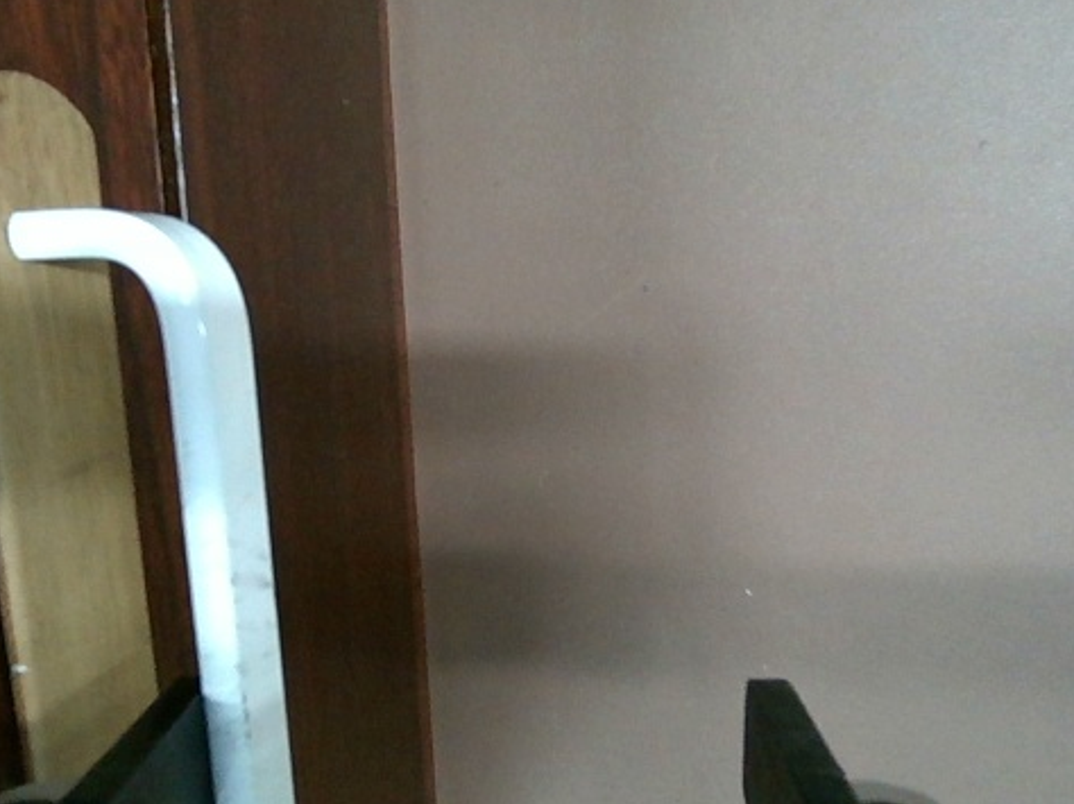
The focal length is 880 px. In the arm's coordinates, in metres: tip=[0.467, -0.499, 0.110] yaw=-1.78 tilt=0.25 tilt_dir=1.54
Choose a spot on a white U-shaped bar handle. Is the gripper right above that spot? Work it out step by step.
White U-shaped bar handle: at (180, 263)
Going straight down, the gripper lands at: (603, 541)
Gap right in the image ~ -0.034 m
Gap up in the image ~ 0.086 m
Image right, in the arm's axes = (cos(yaw), sin(yaw)) = (cos(-1.78), sin(-1.78)) = (-0.208, -0.978)
Image up, in the arm's axes = (-sin(yaw), cos(yaw)) = (0.978, -0.208)
Move = gap right * image right + gap up * image up = -0.034 * (-0.208, -0.978) + 0.086 * (0.978, -0.208) = (0.091, 0.015) m
New position = tip + move = (0.467, -0.499) + (0.091, 0.015) = (0.558, -0.484) m
Length of the move = sqrt(0.091**2 + 0.015**2) = 0.092 m
Lined up (within 0.02 m)? 0.092 >= 0.02, so no
